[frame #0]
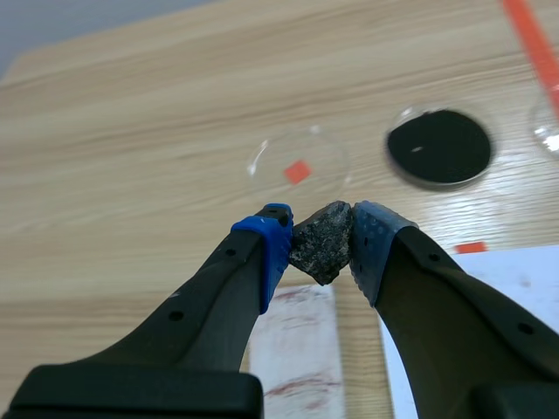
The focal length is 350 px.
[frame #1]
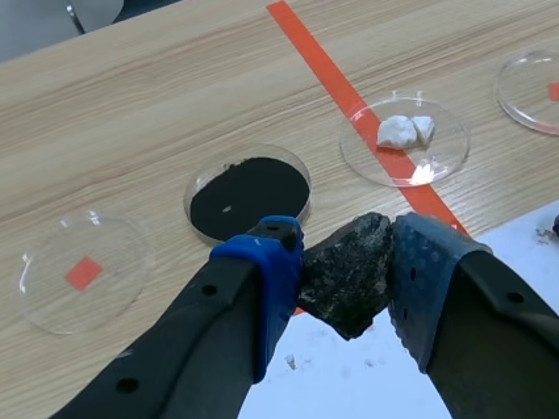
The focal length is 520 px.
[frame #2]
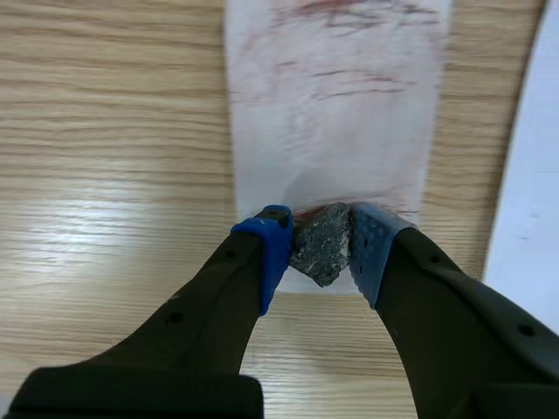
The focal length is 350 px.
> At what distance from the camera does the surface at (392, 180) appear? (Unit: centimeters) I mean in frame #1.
about 35.0 centimeters
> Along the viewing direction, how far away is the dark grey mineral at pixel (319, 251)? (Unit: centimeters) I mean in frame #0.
about 13.0 centimeters
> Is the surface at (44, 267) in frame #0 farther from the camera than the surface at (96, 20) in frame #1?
nope
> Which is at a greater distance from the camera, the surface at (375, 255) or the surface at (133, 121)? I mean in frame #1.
the surface at (133, 121)
